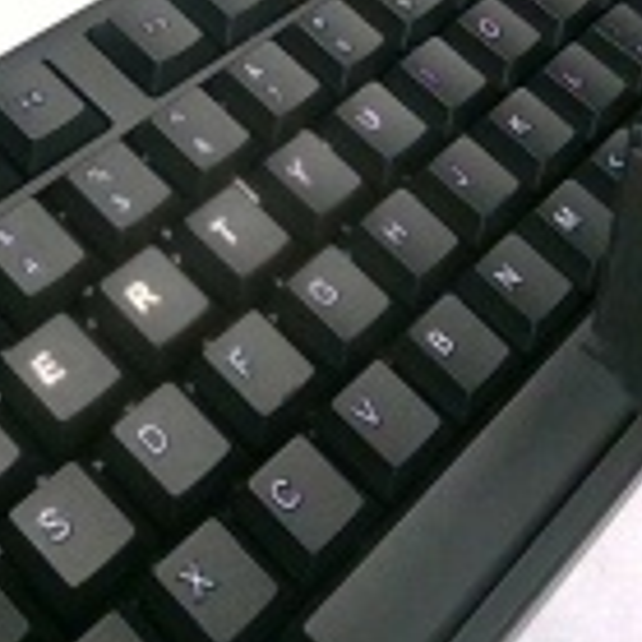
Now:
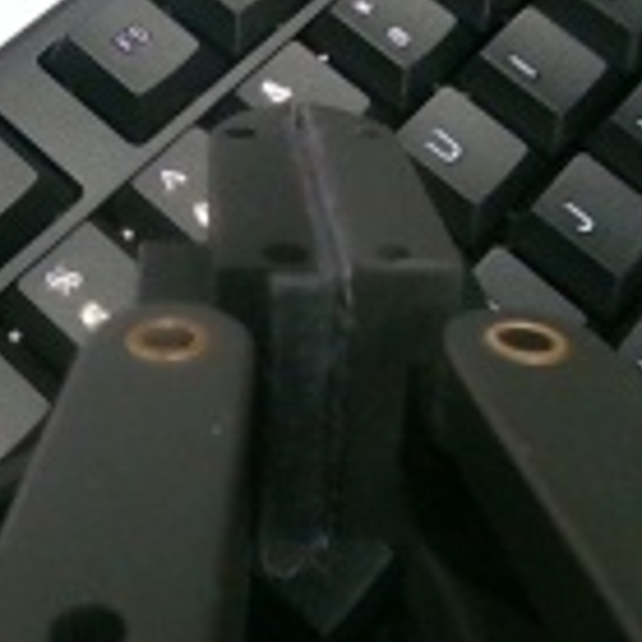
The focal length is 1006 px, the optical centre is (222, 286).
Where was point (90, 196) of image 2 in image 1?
[118, 126]
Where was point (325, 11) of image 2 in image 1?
[294, 23]
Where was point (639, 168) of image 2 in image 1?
[504, 150]
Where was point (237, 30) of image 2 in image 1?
[229, 29]
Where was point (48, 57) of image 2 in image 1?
[92, 33]
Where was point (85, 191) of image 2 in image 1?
[114, 122]
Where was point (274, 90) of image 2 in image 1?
[253, 70]
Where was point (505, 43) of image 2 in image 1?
[417, 58]
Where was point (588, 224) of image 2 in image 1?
[465, 179]
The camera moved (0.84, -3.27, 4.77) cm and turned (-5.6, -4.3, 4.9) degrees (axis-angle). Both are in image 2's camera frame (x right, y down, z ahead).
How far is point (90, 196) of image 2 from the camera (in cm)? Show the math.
Same point in image 1: (118, 126)
Lens distortion: small
Corrected for the turn = (118, 126) rotated by (5.6, 4.3, -4.9) degrees = (175, 31)
Shift in y = 31 - 196 = -165 px
Pixels from centre = 31 - 286 = -255 px
Depth = (focal length × move down - pixels from centre × move ahead) / shift = (1006 × (-3.27) - (-255) × 4.77) / (-165) = (-3289.62 - (-1216.35)) / (-165) = -2073.27 / (-165) = 12.6 cm
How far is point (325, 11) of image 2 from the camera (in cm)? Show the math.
Same point in image 1: (294, 23)
Lens distortion: small
Corrected for the turn = (294, 23) rotated by (5.6, 4.3, -4.9) degrees = (346, -96)
Shift in y = -96 - 11 = -107 px
Pixels from centre = -96 - 286 = -382 px
Depth = (focal length × move down - pixels from centre × move ahead) / shift = (1006 × (-3.27) - (-382) × 4.77) / (-107) = (-3289.62 - (-1822.14)) / (-107) = -1467.48 / (-107) = 13.7 cm
